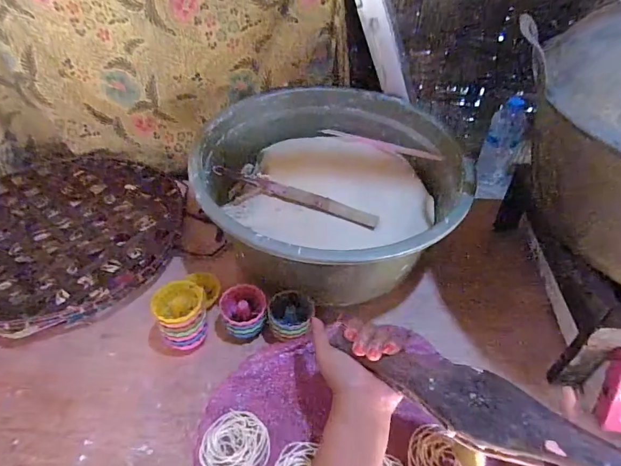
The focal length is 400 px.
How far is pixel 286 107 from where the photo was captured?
0.752 metres

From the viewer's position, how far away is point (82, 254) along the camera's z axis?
25.09 inches

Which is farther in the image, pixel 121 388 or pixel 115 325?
pixel 115 325

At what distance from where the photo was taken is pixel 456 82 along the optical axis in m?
0.859

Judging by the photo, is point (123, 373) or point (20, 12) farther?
point (20, 12)

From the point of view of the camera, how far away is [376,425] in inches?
15.55

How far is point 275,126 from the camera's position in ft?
2.487

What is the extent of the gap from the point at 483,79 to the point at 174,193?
2.223 ft

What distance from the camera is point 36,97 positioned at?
0.759 meters

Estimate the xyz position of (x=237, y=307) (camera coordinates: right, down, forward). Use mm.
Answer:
(-101, 102, 550)

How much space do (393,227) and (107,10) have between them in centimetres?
60.7

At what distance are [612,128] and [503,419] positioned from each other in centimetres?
27.9

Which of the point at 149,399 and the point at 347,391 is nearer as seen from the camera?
the point at 347,391

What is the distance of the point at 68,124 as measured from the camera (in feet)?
2.588

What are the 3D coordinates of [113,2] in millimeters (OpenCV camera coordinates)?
(-333, -389, 671)

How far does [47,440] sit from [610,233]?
66.8 cm

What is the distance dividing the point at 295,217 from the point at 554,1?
2.061ft

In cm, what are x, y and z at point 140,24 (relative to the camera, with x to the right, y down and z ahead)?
(-29.7, -36.4, 69.4)

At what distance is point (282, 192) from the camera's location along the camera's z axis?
612mm

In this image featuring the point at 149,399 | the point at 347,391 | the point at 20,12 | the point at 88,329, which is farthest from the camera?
the point at 20,12

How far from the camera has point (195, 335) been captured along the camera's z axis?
0.529m

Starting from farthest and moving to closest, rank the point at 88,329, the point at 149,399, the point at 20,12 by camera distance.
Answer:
the point at 20,12 > the point at 88,329 > the point at 149,399

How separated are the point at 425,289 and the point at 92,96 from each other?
0.717 m
